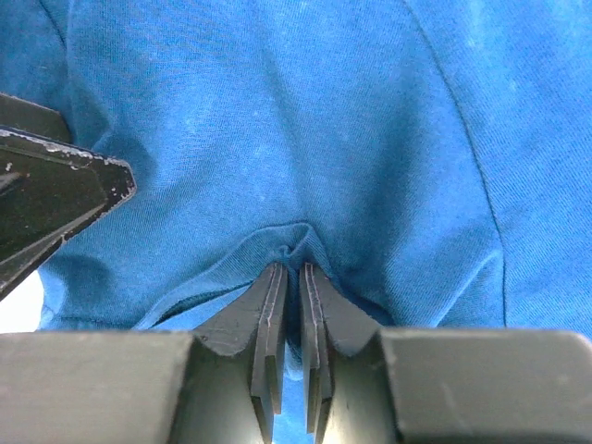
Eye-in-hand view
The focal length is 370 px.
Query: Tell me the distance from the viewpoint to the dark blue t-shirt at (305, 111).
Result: Approximately 119 mm
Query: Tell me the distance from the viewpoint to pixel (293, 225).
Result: Approximately 136 mm
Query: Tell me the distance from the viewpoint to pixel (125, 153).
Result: Approximately 134 mm
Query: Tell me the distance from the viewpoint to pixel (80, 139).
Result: Approximately 140 mm
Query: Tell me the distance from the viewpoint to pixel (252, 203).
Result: Approximately 138 mm
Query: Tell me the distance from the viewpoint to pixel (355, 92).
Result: Approximately 113 mm
